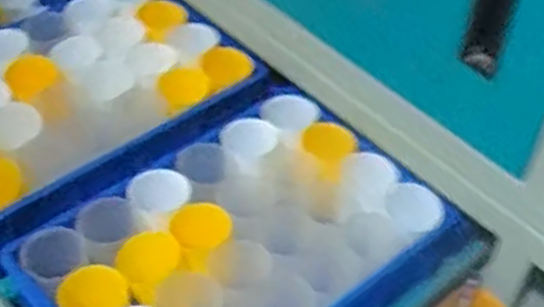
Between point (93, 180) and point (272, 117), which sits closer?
point (93, 180)

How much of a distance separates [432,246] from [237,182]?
0.227 m

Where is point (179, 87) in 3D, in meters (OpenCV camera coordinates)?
(-0.117, -0.083, 1.023)

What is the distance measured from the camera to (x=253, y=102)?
3.194 feet

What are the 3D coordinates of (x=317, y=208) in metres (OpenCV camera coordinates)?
(0.052, 0.063, 0.897)

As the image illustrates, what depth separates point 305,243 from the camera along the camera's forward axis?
0.826m

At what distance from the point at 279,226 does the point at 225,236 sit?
0.059 m

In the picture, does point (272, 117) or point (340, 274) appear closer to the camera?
point (340, 274)

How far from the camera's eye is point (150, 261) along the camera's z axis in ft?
2.607

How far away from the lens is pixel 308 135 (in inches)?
36.60

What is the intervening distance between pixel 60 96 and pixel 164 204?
0.802 feet

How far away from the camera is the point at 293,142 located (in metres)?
0.919

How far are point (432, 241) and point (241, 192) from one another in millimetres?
217

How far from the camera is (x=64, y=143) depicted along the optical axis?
41.55 inches

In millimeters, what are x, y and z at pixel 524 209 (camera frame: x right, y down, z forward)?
(241, 53, 742)

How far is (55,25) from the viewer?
1.077 m

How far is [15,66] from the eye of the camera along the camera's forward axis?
1.044 m

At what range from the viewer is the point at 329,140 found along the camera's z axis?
931mm

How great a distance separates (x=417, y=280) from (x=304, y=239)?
0.145 meters

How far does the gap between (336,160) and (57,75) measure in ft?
1.184
